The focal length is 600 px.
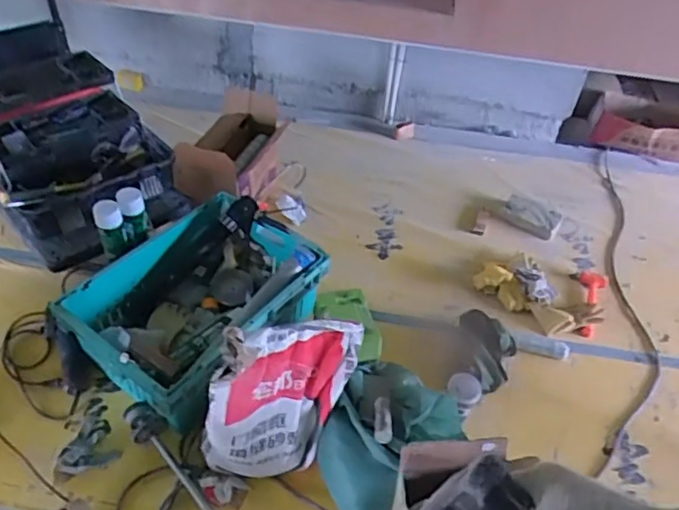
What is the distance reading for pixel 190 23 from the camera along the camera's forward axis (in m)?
2.286

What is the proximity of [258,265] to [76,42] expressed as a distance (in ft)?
4.617

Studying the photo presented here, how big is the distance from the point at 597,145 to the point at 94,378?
1.874 meters

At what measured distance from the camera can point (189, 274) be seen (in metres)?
1.684

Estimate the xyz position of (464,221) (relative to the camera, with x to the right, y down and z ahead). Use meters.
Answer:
(0.421, -0.112, 2.030)

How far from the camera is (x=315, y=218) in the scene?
6.619 feet

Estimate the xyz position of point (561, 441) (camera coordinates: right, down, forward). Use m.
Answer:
(0.557, 0.468, 1.519)

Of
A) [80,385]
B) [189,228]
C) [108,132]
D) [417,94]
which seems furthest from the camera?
[417,94]

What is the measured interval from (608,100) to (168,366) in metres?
1.941

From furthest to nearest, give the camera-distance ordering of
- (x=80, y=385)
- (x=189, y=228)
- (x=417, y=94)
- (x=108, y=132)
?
(x=417, y=94) > (x=108, y=132) > (x=189, y=228) > (x=80, y=385)

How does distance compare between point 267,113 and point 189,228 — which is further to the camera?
point 267,113

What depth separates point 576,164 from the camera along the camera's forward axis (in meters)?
2.208

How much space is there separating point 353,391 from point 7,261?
111.8cm

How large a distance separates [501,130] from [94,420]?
1.749 meters

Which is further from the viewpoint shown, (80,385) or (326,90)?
(326,90)

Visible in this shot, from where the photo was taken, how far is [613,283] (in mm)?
1869

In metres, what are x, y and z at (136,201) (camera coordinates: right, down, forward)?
(-0.541, -0.141, 1.608)

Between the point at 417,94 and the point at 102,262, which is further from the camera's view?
the point at 417,94

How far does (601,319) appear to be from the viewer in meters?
1.742

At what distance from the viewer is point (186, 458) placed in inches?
56.33

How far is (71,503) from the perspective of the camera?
1.266 metres

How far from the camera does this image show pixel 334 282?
183.3 cm

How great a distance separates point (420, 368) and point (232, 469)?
0.595m
